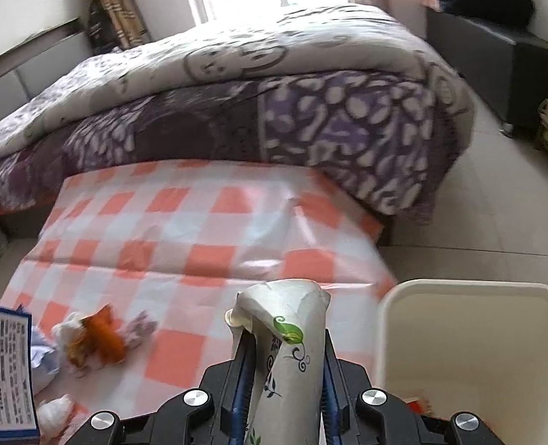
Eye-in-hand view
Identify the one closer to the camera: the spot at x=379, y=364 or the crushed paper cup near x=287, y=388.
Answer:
the crushed paper cup near x=287, y=388
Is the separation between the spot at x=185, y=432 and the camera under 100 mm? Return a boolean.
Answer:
true
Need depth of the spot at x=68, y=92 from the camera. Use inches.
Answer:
28.8 in
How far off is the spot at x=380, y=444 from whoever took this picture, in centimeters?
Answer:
5.3 cm
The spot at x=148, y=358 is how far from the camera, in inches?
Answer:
10.7 in
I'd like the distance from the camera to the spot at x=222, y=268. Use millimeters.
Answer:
335 mm
